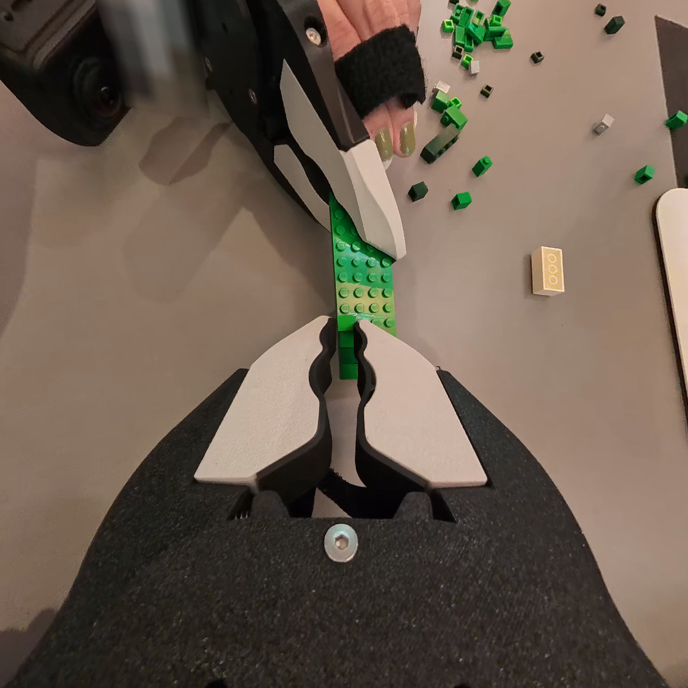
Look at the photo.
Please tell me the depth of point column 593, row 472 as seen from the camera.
I'd say 20 centimeters.
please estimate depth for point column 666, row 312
Estimated at 22 centimeters.
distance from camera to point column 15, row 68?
I'd say 10 centimeters.
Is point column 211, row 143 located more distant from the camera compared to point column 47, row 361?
Yes
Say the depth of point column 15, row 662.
Its depth is about 14 centimeters.
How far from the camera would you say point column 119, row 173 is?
It's roughly 18 centimeters from the lens.
